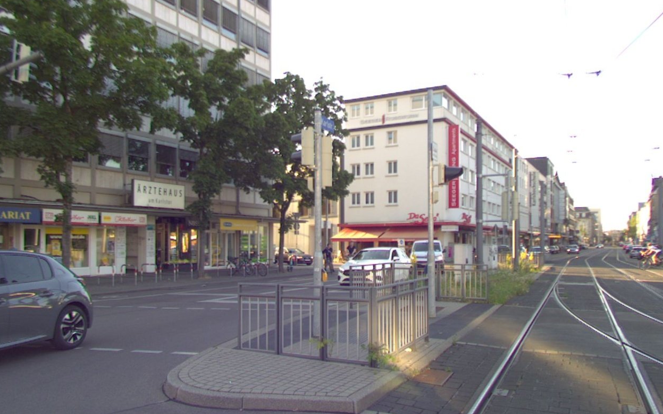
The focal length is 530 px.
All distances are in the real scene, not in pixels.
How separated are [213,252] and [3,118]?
17786 millimetres

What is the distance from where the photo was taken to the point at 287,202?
111ft

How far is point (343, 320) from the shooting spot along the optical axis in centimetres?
1074

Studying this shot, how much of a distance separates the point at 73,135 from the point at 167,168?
15938 mm

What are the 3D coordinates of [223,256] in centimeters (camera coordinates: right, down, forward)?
(-681, 306, 3307)

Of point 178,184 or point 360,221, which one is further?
point 360,221

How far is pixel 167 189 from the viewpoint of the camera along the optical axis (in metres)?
26.4

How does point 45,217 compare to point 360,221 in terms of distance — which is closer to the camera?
point 45,217

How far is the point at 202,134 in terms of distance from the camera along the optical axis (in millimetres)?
21540

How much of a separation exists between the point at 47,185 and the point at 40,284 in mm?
13066

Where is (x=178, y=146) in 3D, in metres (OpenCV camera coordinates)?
(-8.58, -3.29, 29.61)

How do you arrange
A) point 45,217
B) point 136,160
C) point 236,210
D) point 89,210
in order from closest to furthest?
point 45,217, point 89,210, point 136,160, point 236,210

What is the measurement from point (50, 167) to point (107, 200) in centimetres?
651

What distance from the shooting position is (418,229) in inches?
1906

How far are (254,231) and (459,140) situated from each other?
24.6 m

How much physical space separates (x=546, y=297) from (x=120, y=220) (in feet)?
59.1

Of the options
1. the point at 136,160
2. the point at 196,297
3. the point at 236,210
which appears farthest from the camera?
the point at 236,210

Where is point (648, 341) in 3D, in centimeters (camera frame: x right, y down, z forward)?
(508, 211, 859)

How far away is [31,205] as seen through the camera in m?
20.0

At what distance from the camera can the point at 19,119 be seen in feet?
60.9

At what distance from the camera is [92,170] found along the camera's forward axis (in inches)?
965

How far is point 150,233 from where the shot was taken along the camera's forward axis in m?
27.5

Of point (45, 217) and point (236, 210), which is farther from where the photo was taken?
point (236, 210)
